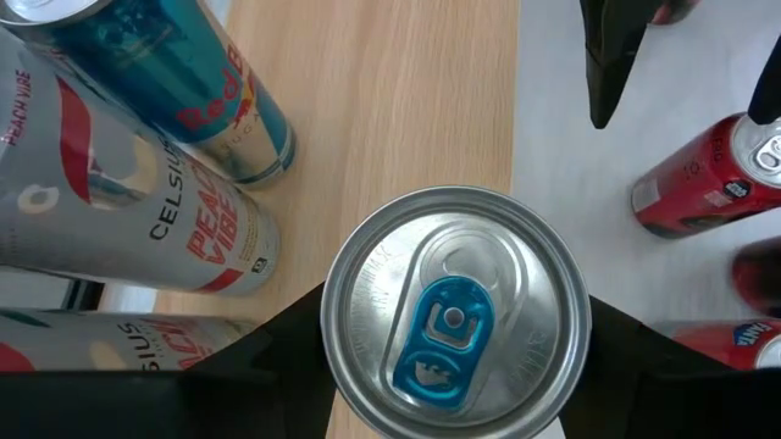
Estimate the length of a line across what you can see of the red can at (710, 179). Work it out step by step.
Physical size ≈ 6.3 cm
Edges: (697, 137), (725, 222)
Size in the image = √((725 - 697)² + (222 - 137)²) = 89 px
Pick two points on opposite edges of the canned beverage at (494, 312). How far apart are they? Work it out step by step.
Physical size ≈ 5.2 cm
Edges: (321, 312), (588, 312)
Size in the image = 588 - 321 = 267 px
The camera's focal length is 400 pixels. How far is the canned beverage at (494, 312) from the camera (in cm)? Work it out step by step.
Distance = focal length · physical size / size in the image = 400 · 5.2 / 267 = 7.8 cm
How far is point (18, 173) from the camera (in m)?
0.08
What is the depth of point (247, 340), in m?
0.07
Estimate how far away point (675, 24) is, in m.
0.40
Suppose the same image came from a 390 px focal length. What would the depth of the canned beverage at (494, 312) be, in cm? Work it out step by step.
Distance = focal length · physical size / size in the image = 390 · 5.2 / 267 = 7.6 cm
